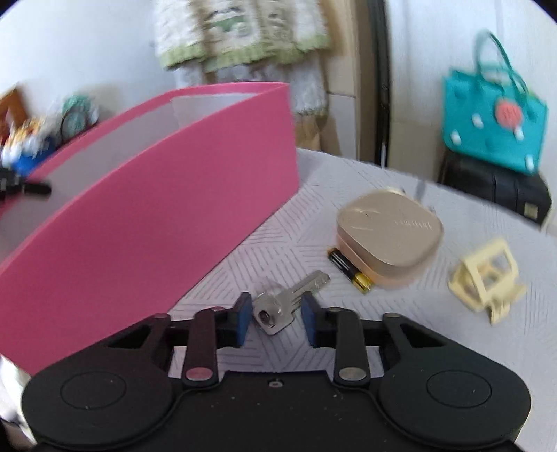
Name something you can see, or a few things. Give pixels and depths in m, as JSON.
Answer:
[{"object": "silver metal key", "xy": [291, 301], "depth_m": 0.161}, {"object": "gold rounded case", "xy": [390, 236], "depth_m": 0.164}]

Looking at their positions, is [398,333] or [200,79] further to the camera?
[200,79]

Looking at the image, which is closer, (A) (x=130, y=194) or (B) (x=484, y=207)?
(A) (x=130, y=194)

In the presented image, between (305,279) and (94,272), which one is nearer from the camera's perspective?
(94,272)

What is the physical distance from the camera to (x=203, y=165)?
153 mm

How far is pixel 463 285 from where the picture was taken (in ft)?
0.481

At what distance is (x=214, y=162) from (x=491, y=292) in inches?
7.94

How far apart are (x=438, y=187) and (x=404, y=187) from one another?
0.041 m

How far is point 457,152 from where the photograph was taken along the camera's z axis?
52.1 centimetres

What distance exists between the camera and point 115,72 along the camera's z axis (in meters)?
0.825

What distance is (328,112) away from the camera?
97.9 centimetres

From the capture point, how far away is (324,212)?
0.229 m

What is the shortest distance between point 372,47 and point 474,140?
0.594 metres

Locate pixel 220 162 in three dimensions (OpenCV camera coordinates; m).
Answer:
(-0.035, -0.052, 0.163)

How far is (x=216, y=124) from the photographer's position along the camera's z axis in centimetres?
14.8

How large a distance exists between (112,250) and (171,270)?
0.157 ft

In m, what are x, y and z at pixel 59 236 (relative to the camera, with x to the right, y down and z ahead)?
(-0.106, -0.003, 0.095)

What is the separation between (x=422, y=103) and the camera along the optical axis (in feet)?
2.052
